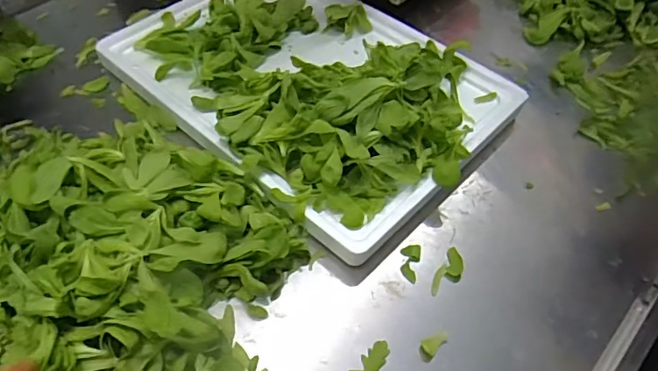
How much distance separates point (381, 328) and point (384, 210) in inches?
5.53

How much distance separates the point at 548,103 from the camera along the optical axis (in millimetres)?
774

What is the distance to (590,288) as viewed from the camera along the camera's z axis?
0.581 meters

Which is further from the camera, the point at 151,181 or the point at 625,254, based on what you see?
the point at 625,254

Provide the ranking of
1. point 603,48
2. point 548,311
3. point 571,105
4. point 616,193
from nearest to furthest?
1. point 548,311
2. point 616,193
3. point 571,105
4. point 603,48

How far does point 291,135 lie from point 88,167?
0.758ft

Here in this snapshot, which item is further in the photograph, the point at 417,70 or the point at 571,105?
the point at 571,105

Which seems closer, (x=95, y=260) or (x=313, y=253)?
(x=95, y=260)

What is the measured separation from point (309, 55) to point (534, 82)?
1.148 feet

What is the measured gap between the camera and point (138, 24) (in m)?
0.792

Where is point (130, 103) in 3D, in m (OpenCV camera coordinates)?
(-0.296, -0.120, 0.725)

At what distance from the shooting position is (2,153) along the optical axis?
64.6 centimetres

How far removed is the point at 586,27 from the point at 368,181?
1.730ft

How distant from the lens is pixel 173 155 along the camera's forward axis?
560 mm

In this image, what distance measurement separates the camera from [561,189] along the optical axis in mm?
679

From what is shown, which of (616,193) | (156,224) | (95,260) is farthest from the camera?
(616,193)

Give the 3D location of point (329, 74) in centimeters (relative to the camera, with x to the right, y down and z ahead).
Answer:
(-0.1, -14.8, 68.2)

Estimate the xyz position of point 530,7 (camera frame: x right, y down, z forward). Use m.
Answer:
(0.350, -0.310, 0.918)

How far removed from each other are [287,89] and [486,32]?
47.5cm

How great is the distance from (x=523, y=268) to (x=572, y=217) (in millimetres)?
112

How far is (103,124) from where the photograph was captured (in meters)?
0.703

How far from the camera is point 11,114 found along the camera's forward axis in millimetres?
698

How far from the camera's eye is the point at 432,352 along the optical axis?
20.46 inches
